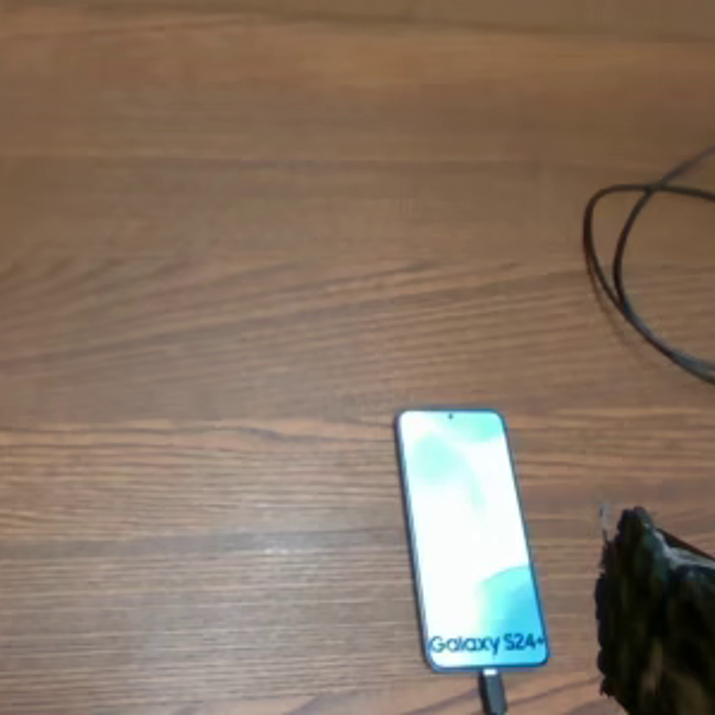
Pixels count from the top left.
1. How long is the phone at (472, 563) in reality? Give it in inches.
About 6 in.
